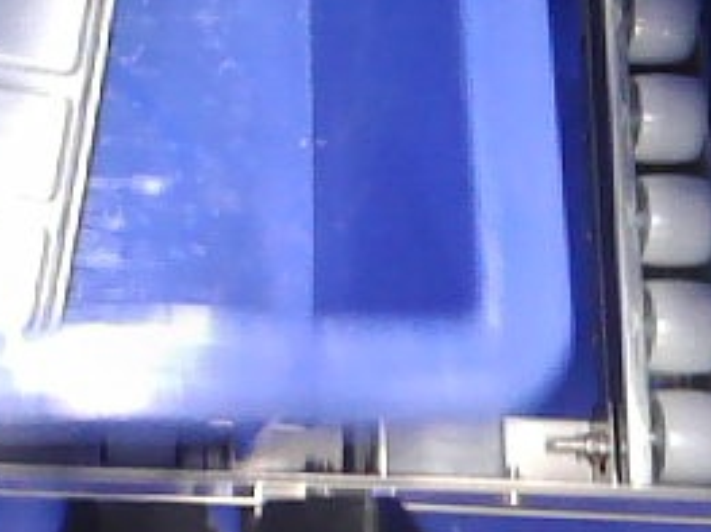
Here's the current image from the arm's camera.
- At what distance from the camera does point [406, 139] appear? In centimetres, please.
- 31cm
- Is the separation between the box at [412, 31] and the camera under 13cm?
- no
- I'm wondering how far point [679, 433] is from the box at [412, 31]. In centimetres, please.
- 16cm
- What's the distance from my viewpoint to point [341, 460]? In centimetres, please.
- 37cm
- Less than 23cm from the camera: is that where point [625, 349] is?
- no
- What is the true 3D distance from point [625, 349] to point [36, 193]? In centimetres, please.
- 18cm
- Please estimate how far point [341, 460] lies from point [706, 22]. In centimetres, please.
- 20cm
